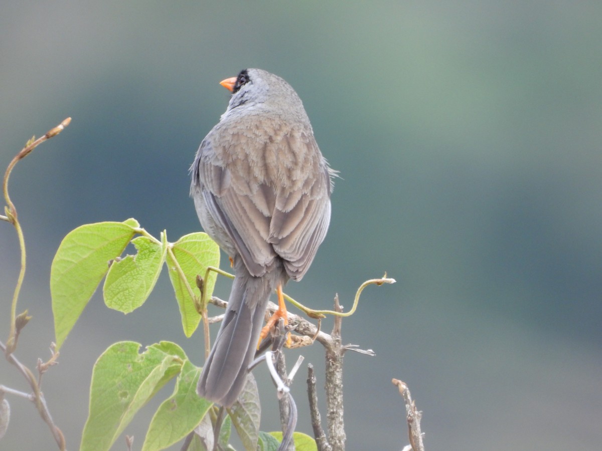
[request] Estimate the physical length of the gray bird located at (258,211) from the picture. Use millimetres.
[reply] 166
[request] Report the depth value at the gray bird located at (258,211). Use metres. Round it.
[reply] 0.46
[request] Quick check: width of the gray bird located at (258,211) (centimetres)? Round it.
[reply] 7
